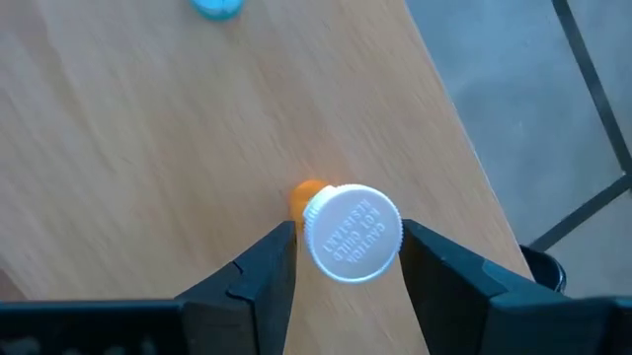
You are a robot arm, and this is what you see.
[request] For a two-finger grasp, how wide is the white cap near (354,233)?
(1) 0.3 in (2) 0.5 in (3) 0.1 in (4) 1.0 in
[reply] (4)
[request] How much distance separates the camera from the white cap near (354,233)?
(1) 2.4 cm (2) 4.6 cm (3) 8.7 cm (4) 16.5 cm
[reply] (3)
